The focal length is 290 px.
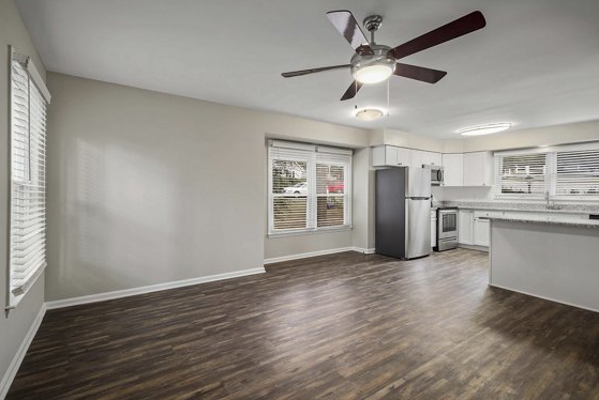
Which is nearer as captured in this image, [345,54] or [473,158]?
[345,54]

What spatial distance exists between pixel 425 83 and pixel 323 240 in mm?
3522

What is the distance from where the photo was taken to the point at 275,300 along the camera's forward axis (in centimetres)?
346

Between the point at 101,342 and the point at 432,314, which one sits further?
the point at 432,314

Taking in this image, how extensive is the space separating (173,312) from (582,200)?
7.26 metres

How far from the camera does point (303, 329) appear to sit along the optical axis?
2.71 m

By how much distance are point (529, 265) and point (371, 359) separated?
2.87 metres

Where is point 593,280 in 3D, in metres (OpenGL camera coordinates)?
(3.29, -0.91, -3.28)

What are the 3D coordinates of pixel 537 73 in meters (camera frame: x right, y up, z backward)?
(2.53, 1.36, -3.11)

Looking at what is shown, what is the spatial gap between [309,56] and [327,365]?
267cm

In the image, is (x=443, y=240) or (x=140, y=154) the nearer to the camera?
(x=140, y=154)

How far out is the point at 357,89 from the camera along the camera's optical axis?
2.79 m

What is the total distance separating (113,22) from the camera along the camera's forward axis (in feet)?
7.28

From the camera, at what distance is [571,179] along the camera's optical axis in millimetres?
5687

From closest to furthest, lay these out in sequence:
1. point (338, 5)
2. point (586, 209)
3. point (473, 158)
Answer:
point (338, 5) < point (586, 209) < point (473, 158)

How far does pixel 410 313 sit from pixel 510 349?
880 millimetres

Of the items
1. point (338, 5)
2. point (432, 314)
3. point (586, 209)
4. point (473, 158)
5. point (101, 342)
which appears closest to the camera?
point (338, 5)

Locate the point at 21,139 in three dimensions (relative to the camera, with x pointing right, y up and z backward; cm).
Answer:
(-217, 47, -218)

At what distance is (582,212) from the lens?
533cm

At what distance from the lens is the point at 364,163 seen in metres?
6.12

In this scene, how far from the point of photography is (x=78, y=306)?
3145 mm

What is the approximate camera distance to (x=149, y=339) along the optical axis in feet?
8.21

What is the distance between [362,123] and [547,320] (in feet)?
12.8
